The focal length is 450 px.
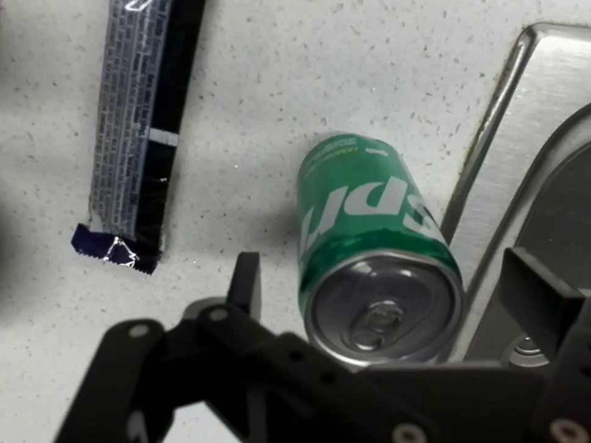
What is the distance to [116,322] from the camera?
0.285 meters

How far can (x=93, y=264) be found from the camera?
0.868ft

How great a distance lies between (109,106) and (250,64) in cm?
6.6

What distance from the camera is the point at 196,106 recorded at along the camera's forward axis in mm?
219

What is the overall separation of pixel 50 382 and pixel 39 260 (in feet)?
0.335

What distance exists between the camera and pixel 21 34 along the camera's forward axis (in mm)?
206

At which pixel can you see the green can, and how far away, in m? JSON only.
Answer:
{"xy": [370, 210], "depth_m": 0.152}

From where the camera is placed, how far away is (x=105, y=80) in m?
0.194

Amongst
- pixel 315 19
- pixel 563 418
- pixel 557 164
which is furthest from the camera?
pixel 557 164

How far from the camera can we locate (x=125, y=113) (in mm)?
201

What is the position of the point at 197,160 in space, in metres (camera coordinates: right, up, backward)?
(-0.051, 0.031, -0.233)

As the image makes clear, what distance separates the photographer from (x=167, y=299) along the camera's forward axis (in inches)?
10.83

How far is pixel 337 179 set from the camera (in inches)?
7.06

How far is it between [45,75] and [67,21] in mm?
29

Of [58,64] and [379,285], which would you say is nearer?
[379,285]

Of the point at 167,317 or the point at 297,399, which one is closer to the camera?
the point at 297,399

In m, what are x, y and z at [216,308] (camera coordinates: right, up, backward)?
(-0.020, -0.023, -0.117)

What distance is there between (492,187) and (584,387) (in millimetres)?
168
